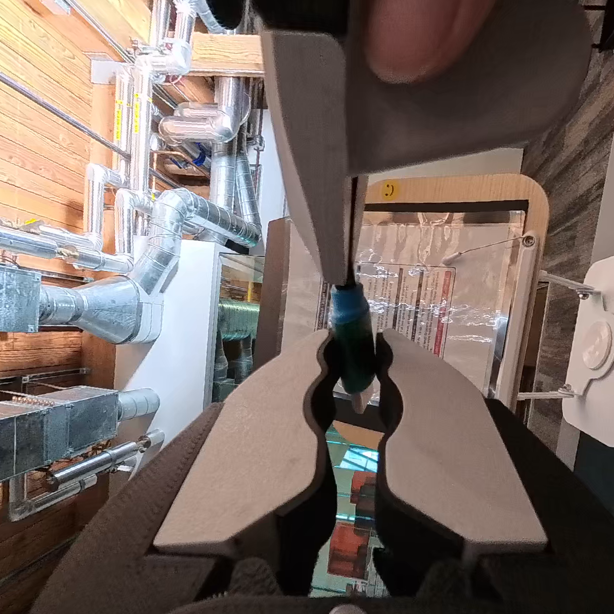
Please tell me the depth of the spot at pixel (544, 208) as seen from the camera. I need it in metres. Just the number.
0.389
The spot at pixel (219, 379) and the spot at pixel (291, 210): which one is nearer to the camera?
spot at pixel (291, 210)
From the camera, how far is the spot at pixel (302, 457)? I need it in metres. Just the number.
0.077
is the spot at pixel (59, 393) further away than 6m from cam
no
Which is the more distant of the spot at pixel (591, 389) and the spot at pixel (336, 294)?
spot at pixel (591, 389)
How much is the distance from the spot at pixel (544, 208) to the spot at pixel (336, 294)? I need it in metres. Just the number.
0.377
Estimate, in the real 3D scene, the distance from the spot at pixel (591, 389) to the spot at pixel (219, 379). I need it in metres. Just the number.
3.654
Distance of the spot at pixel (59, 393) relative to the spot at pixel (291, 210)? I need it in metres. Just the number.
2.888
